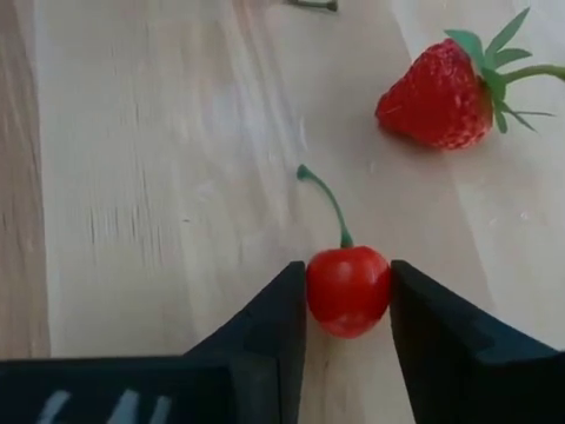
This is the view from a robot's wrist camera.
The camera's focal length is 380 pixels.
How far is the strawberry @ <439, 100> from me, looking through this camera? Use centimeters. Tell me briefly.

Relative to the camera, the strawberry @ <439, 100> sits at a depth of 10.7 cm.

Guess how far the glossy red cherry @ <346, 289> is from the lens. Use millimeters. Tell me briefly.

The estimated depth of the glossy red cherry @ <346, 289> from the camera is 94 mm.

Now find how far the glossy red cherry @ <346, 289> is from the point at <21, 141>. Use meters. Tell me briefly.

distance from the point at <21, 141> to the glossy red cherry @ <346, 289> is roughly 0.126 m

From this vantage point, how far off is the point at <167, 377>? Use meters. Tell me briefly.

The z-distance from the camera to the point at <167, 377> is 0.036 m.

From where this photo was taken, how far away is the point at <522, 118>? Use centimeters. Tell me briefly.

The range from the camera to the point at <522, 118> is 12.6 cm.

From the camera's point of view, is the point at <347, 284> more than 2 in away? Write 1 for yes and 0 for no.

1

